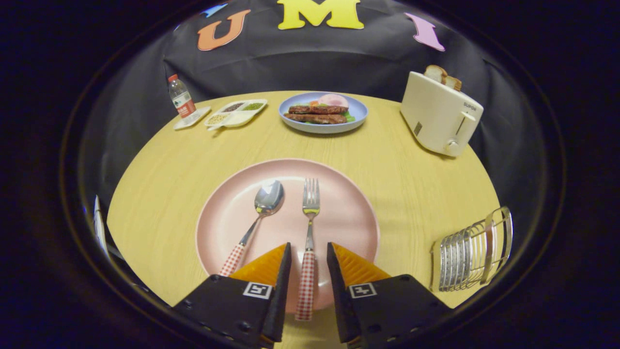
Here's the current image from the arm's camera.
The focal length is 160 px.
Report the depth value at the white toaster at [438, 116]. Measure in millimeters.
195 mm
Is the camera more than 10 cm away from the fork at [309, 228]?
yep
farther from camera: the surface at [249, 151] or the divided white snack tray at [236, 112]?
the divided white snack tray at [236, 112]
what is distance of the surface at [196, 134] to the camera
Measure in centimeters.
31.2 cm
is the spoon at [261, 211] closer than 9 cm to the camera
nope
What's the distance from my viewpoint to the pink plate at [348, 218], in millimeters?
174 mm
